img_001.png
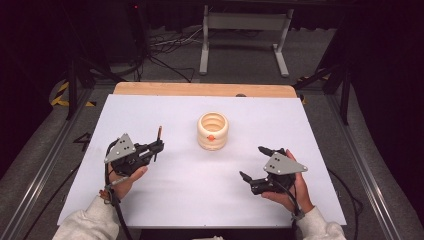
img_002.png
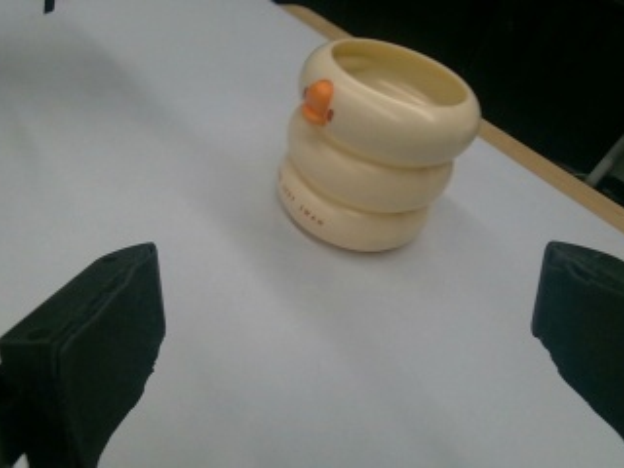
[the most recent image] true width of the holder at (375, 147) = 9.7 cm
